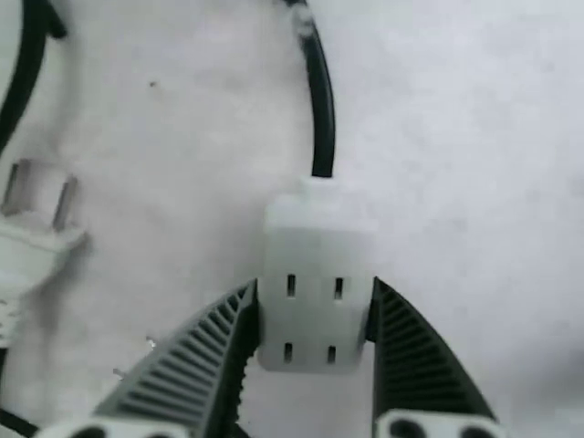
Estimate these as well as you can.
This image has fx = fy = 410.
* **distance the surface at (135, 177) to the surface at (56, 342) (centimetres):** 7
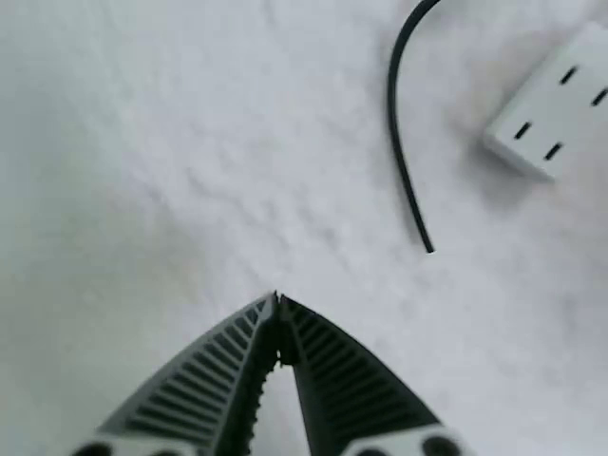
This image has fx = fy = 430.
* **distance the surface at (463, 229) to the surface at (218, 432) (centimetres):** 12
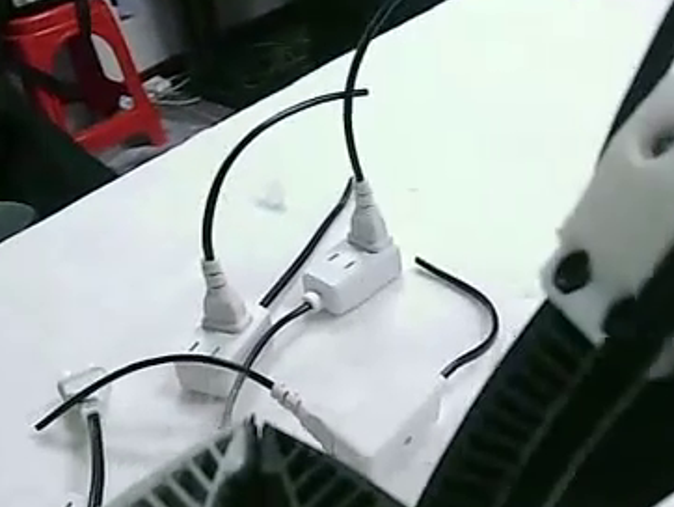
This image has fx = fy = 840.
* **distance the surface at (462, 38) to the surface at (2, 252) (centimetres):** 43
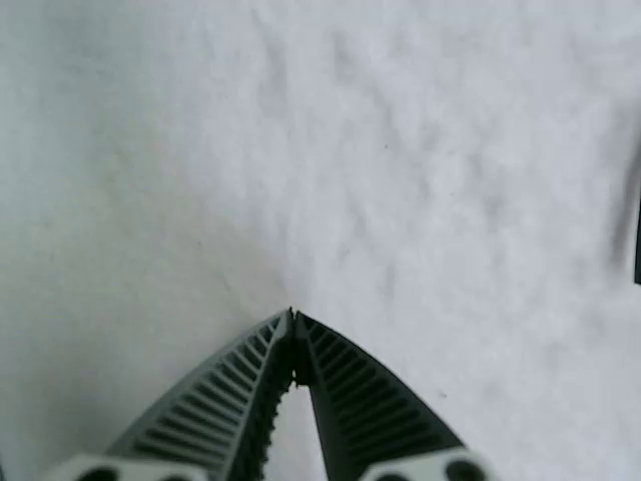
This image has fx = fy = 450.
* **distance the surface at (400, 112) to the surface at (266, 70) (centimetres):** 4
